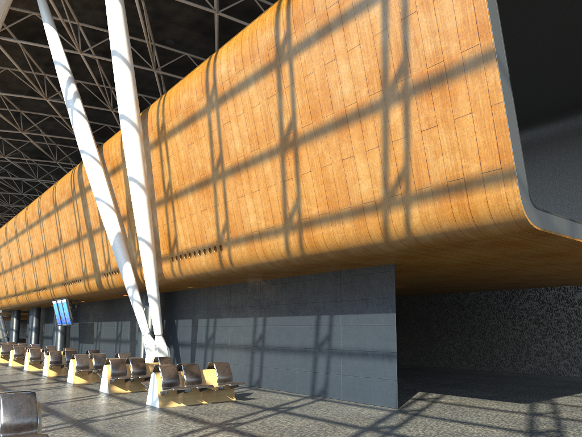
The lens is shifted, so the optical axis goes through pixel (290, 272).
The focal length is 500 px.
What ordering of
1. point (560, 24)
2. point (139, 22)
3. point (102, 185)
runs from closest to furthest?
point (560, 24) → point (102, 185) → point (139, 22)

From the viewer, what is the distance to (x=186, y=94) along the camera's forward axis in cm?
1259

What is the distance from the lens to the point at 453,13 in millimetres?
7036

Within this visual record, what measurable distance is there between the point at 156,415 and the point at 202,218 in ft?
17.6

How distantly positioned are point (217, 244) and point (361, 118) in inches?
216

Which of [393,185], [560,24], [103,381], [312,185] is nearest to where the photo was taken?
[393,185]

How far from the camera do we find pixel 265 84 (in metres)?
10.3

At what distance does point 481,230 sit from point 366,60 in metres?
3.38

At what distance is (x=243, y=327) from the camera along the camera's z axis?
49.1 feet

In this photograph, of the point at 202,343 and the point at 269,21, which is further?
the point at 202,343

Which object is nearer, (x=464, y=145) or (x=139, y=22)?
(x=464, y=145)

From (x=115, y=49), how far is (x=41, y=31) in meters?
16.5

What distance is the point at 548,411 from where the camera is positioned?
33.3ft

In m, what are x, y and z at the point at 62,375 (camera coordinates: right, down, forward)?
(-8.07, 3.61, 17.73)

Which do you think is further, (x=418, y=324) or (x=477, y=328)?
(x=418, y=324)

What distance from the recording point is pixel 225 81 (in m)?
11.3

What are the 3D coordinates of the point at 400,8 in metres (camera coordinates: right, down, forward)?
(1.67, -4.03, 7.65)

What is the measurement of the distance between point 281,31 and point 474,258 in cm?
578

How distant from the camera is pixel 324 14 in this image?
8.78 meters

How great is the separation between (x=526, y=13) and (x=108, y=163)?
13.0 meters

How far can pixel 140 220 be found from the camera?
1456cm

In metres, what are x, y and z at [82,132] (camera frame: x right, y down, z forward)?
(-6.94, -4.68, 16.69)

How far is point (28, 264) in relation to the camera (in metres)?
27.6
